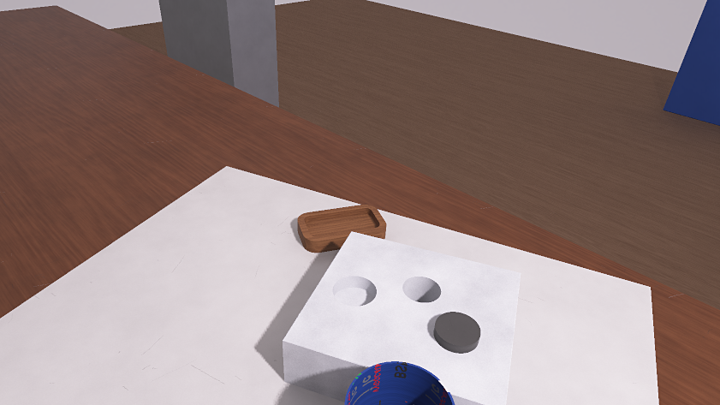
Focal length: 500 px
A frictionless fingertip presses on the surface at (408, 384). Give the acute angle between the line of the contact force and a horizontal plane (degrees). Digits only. 3
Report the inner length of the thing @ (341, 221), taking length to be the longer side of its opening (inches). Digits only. 3.0
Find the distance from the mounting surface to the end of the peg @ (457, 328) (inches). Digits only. 0.3
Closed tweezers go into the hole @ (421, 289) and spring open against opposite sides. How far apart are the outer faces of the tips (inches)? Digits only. 1.2
